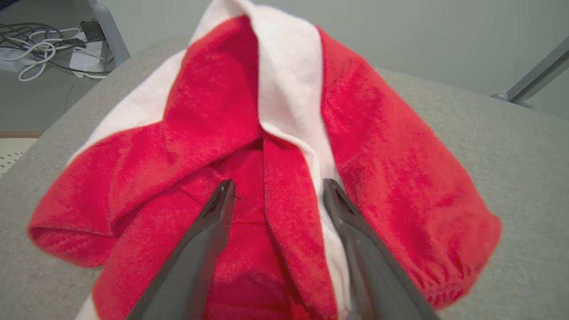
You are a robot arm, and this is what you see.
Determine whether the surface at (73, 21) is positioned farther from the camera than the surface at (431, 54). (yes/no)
Yes
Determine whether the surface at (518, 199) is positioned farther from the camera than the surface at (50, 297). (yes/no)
Yes
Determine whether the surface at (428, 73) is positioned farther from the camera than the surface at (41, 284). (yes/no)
Yes
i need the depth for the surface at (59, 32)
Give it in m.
It's roughly 0.748 m from the lens.
